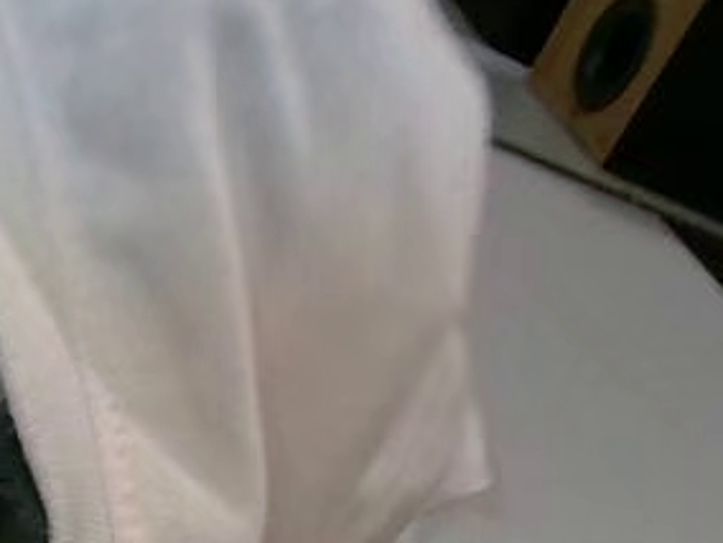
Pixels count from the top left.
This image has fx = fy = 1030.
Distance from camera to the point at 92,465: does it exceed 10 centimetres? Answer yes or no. No.
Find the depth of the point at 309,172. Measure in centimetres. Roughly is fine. 12 centimetres.
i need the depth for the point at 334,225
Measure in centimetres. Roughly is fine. 12 centimetres.
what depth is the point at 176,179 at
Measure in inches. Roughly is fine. 4 inches.
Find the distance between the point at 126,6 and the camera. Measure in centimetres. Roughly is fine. 11 centimetres.
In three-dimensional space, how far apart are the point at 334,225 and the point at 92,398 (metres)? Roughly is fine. 0.04 metres.
